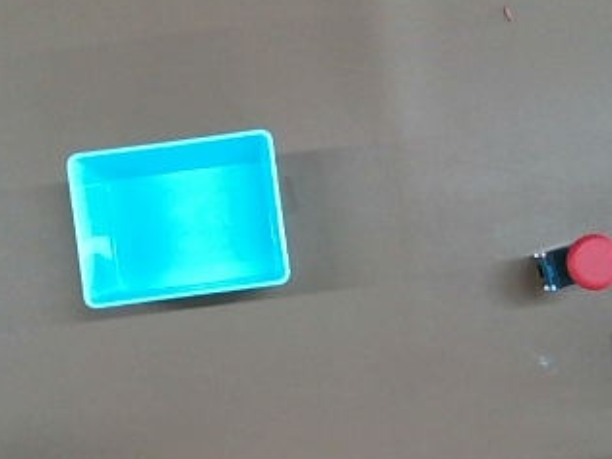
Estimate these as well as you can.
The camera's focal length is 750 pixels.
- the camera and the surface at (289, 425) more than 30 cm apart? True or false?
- true
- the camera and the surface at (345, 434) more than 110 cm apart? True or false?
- false
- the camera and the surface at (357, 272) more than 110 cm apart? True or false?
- false
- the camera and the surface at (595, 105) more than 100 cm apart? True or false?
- false
